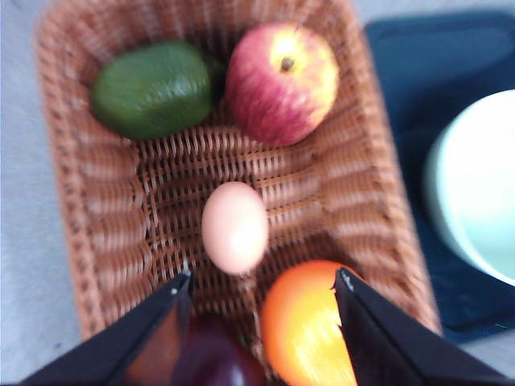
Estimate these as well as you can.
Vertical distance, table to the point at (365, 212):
1.8 in.
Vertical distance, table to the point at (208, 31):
1.3 in.
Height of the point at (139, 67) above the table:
2.6 in.
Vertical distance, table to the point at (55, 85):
2.6 in.
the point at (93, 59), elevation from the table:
1.5 in.
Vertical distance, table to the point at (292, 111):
3.0 in.
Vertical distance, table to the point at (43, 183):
0.0 in.
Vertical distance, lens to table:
11.0 in.
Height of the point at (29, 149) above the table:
0.0 in.
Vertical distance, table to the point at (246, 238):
2.0 in.
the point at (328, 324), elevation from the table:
2.8 in.
